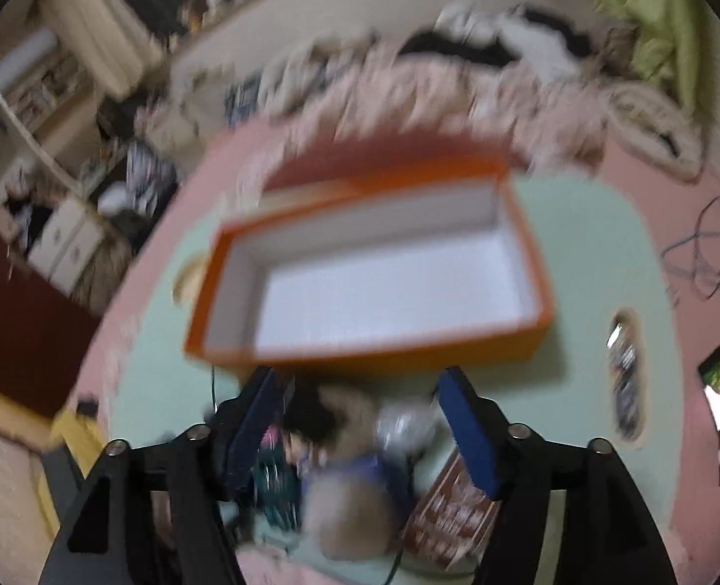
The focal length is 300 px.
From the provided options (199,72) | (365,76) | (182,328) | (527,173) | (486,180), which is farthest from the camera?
(199,72)

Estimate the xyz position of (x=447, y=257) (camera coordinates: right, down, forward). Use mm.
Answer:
(69, -28, 233)

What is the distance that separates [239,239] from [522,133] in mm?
437

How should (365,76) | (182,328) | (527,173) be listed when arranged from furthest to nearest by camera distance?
(365,76), (182,328), (527,173)

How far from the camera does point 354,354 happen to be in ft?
0.530

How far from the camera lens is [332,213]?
0.771 feet

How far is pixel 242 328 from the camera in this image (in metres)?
0.253

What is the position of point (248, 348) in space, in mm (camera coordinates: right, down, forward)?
(-97, 49, 251)

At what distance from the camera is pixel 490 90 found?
0.473 meters

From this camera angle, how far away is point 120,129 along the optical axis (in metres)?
1.307

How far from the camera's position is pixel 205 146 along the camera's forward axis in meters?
1.166

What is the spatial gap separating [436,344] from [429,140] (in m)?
0.271

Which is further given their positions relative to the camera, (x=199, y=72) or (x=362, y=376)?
(x=199, y=72)

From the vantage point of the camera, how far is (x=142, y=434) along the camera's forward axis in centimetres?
24.9

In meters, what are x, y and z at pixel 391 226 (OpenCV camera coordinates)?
(0.026, -0.053, 0.240)

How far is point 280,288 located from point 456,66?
1.759 ft

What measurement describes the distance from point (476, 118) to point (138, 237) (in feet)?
5.513

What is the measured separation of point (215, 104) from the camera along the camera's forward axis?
1.125 m

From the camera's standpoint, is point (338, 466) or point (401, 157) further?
point (401, 157)

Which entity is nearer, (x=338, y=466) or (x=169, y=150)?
(x=338, y=466)

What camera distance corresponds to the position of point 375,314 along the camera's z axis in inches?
9.01

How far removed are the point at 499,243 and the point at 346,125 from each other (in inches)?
16.37

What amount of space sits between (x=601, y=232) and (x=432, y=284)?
0.162 m
